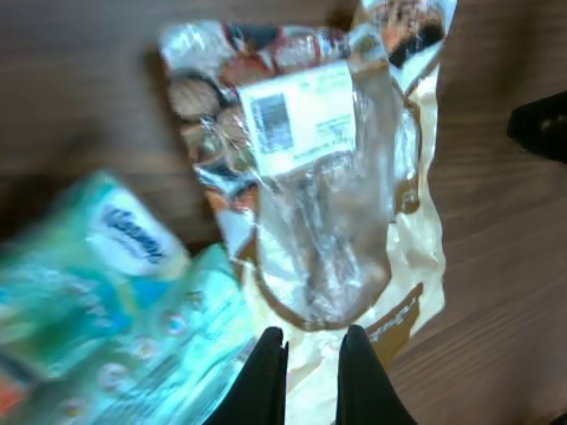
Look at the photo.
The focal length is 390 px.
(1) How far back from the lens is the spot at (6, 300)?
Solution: 5.5in
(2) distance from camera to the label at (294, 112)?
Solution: 6.6in
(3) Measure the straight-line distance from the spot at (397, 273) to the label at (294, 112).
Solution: 4.9in
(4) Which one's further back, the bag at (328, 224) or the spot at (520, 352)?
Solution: The spot at (520, 352)
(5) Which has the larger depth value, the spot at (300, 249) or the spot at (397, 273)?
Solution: The spot at (397, 273)
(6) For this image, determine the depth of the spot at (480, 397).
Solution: 13.8in
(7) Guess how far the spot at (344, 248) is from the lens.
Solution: 8.0in
